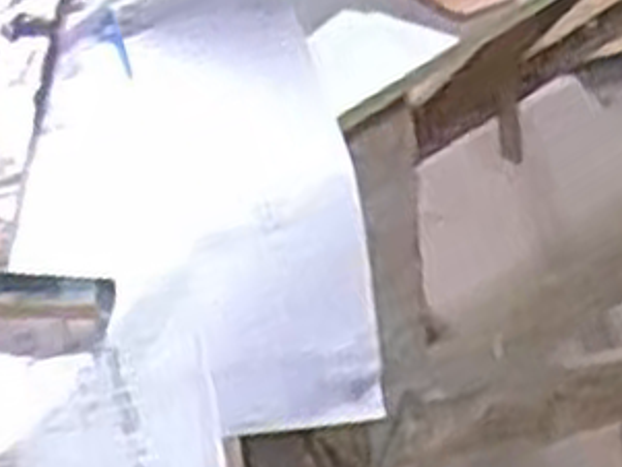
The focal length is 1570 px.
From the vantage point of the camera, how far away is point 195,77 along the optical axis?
71.3 cm

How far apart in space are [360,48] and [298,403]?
0.170 meters

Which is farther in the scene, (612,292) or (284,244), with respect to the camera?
(612,292)

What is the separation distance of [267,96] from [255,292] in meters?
0.111

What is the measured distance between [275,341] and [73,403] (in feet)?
0.290

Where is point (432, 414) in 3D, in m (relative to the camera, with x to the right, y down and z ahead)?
(0.071, 0.106, 0.918)

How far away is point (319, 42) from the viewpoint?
0.730 metres

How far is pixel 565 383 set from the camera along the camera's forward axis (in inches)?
39.65

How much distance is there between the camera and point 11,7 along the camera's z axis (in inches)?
29.66

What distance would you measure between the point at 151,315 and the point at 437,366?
32.3 cm

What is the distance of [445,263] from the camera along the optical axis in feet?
5.726

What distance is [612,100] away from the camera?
197.5 centimetres

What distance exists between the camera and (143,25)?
0.718m

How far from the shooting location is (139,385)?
2.011ft

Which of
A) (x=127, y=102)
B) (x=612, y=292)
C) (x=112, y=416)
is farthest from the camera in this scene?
(x=612, y=292)

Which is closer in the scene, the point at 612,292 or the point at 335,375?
the point at 335,375

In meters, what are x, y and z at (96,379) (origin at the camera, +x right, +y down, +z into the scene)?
(-0.080, 0.054, 0.604)

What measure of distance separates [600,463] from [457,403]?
22.29 inches

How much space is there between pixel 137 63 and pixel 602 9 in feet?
3.669

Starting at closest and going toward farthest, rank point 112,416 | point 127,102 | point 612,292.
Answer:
point 112,416 < point 127,102 < point 612,292

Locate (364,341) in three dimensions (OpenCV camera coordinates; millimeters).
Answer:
(22, 45, 652)

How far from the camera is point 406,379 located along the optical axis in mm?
914
